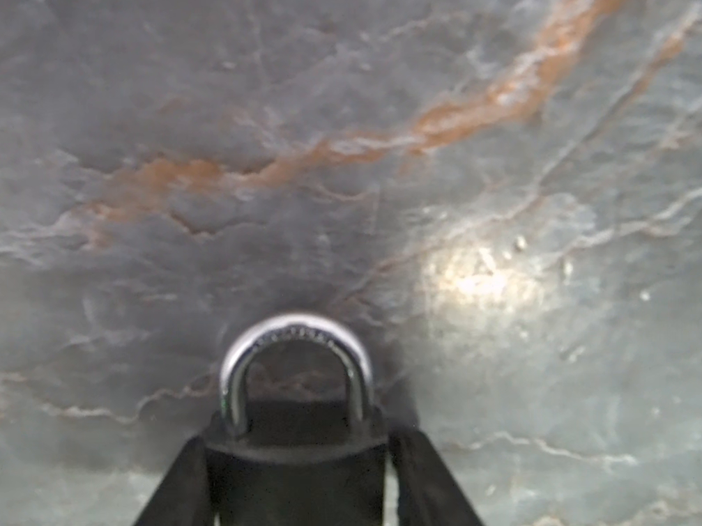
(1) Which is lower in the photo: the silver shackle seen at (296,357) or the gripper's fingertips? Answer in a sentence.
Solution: The gripper's fingertips are lower in the photo.
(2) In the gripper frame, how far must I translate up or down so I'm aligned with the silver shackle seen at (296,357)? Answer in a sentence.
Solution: The silver shackle seen at (296,357) is 0.023 metres up.
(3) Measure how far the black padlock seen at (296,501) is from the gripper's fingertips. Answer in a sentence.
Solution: The black padlock seen at (296,501) is 0.012 metres away.
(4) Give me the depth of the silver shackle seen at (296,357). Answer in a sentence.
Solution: It's 0.089 metres away.
